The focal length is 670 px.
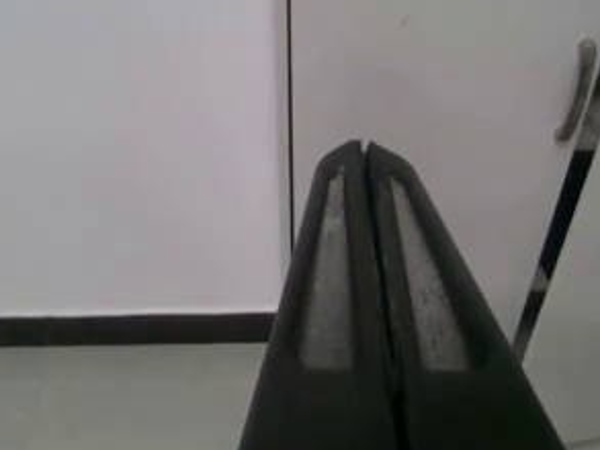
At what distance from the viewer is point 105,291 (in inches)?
42.64

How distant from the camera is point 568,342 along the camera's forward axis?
2.473 ft

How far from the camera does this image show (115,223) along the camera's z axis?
98.4 cm

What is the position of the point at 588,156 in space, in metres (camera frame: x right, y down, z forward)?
(0.249, -0.059, 0.576)

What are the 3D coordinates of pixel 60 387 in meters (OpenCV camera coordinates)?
(-0.387, 0.262, 1.102)

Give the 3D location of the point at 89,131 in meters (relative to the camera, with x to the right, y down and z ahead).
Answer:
(-0.274, -0.121, 0.873)

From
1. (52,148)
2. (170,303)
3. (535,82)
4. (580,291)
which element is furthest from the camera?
(170,303)

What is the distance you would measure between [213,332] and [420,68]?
745mm

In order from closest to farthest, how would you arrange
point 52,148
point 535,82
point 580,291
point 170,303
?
point 535,82
point 580,291
point 52,148
point 170,303

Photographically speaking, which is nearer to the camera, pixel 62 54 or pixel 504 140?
pixel 504 140

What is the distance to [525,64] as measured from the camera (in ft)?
1.66

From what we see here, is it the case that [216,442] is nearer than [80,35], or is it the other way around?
[80,35]

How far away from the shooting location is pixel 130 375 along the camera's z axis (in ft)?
3.66

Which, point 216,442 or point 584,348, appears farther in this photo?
point 216,442

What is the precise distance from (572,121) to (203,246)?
24.38 inches

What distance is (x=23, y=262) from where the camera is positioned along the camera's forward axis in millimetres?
1032

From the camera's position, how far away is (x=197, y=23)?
2.542ft

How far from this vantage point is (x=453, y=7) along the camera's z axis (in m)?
0.47

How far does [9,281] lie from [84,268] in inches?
4.92

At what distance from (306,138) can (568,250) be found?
29.6 centimetres

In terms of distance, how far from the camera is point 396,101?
1.707ft

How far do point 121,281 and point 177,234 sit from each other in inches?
5.52

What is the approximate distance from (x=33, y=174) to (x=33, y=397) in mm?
389
